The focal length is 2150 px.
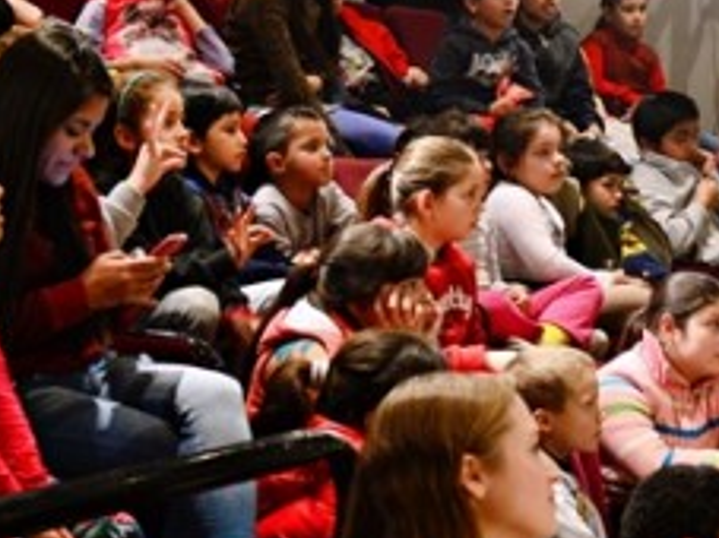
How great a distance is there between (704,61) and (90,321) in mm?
6146

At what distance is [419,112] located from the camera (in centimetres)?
695

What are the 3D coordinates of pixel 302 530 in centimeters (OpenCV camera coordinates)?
(-8, 38, 315)

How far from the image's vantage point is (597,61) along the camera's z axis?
8364mm

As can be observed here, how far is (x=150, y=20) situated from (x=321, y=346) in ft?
6.73

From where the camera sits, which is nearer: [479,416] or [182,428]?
[479,416]

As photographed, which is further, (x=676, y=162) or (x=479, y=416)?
(x=676, y=162)

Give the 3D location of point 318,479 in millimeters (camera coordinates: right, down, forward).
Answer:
(-61, 314, 3219)

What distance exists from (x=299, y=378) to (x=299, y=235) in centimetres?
117

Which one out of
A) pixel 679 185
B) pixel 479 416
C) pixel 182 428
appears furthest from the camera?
pixel 679 185

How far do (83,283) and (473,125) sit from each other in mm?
2494

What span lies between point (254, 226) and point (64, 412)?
1.31 m

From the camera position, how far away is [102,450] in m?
3.15

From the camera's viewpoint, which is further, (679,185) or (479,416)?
(679,185)

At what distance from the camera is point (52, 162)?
11.0 ft

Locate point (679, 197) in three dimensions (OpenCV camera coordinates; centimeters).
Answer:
(93, -21, 658)

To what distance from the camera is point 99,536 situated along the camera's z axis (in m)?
2.71

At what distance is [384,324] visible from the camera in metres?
3.68

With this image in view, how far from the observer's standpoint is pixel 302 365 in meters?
3.44

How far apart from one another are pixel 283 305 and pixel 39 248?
71 centimetres

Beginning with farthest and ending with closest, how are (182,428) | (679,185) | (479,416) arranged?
(679,185) > (182,428) > (479,416)

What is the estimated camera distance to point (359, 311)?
3.69m

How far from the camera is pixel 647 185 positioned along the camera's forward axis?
6623 mm
